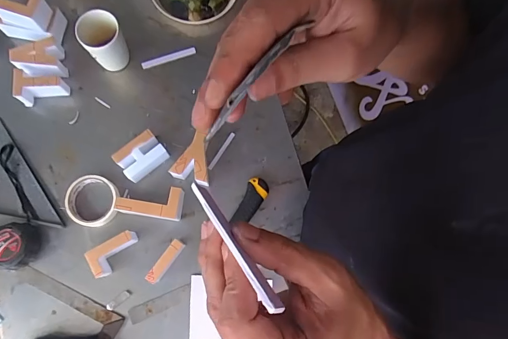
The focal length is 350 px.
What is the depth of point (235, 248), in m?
0.178
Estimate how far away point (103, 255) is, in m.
0.584
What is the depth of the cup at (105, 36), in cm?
63.8
